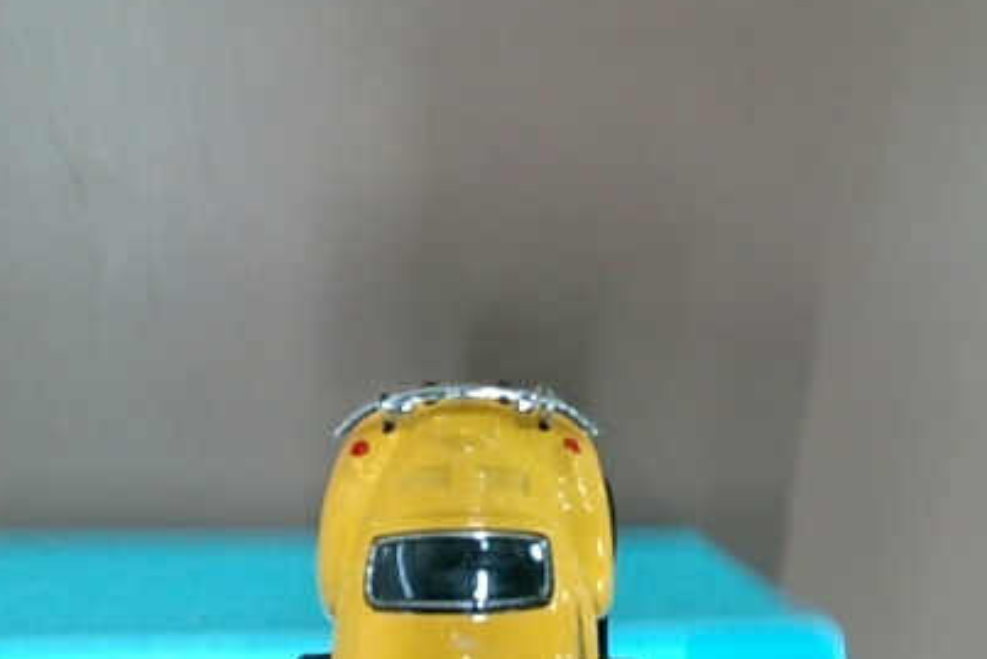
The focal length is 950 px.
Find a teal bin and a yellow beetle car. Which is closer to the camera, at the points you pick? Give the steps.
Teal bin: pixel (172, 640), depth ~ 26.6 cm
Yellow beetle car: pixel (466, 554), depth ~ 13.9 cm
Depths: 13.9 < 26.6
Answer: yellow beetle car
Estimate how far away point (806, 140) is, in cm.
39.4
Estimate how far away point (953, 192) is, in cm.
41.6
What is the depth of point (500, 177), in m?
0.367
